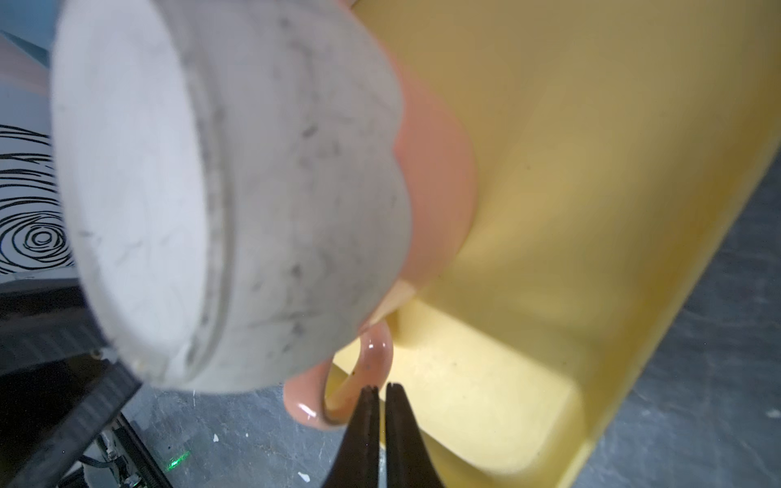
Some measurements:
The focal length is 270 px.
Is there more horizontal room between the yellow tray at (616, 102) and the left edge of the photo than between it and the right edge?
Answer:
yes
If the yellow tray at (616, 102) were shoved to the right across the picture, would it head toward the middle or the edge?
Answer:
the edge
